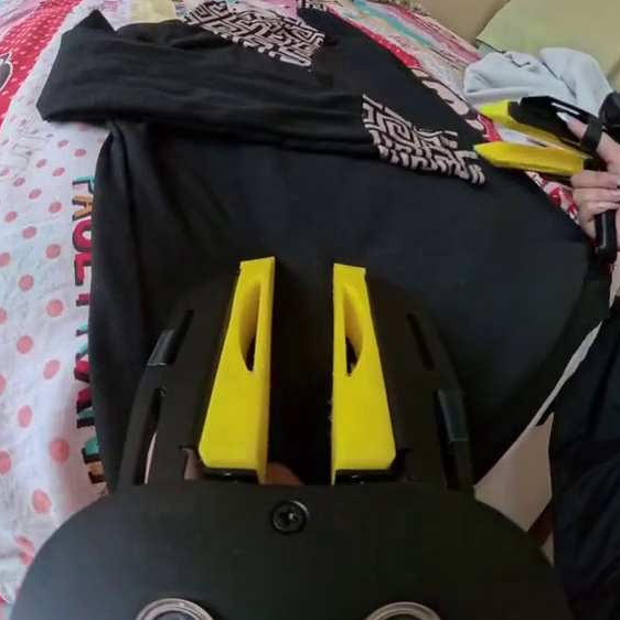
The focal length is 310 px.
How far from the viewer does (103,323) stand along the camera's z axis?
10.7 centimetres

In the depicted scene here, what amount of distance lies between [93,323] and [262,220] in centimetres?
10.4

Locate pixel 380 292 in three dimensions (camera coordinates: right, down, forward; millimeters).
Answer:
(25, -6, 110)

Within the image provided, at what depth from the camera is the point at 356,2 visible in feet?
2.42

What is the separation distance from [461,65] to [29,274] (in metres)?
0.99

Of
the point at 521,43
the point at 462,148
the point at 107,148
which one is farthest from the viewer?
the point at 521,43

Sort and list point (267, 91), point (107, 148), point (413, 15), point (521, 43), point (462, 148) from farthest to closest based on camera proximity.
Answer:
1. point (521, 43)
2. point (413, 15)
3. point (462, 148)
4. point (267, 91)
5. point (107, 148)

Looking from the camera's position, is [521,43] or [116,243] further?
[521,43]

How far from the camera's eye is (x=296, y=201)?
182 mm

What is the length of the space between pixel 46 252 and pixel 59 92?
0.15 meters

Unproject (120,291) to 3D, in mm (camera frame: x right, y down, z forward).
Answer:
(-78, -6, 115)

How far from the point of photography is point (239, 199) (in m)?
0.17

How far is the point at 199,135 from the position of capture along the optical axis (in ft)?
0.61

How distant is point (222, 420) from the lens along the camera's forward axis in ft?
0.23

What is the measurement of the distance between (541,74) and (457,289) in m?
0.55

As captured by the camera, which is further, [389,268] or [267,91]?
[267,91]

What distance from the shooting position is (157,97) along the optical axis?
0.17 m

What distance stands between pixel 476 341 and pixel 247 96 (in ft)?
0.82

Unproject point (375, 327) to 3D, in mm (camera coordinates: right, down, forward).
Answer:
(21, 6, 97)

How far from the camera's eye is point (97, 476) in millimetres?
87

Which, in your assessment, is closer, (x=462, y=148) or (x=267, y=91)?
(x=267, y=91)

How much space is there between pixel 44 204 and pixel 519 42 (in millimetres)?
2328

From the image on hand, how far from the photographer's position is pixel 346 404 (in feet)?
0.25
